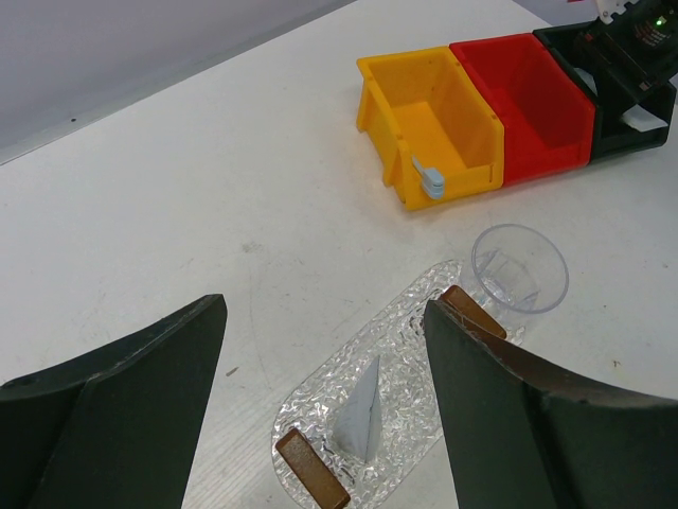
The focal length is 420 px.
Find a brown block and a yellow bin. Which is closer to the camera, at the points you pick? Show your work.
Brown block: at (295, 450), depth ≈ 27.9 cm
Yellow bin: at (425, 116), depth ≈ 54.7 cm
Comparison: 27.9 < 54.7
Closer: brown block
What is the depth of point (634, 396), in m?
0.068
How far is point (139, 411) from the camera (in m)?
0.088
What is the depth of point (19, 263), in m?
0.410
